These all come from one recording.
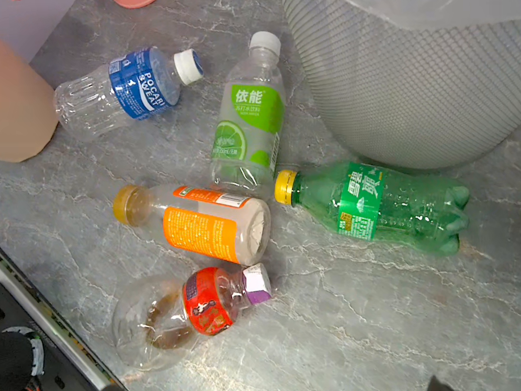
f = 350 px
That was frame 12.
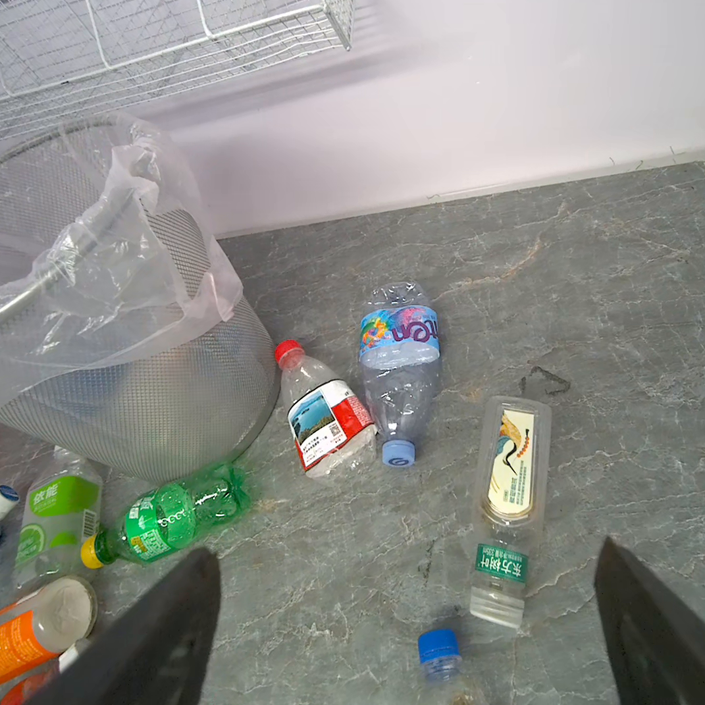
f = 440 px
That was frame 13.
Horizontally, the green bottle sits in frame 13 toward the left.
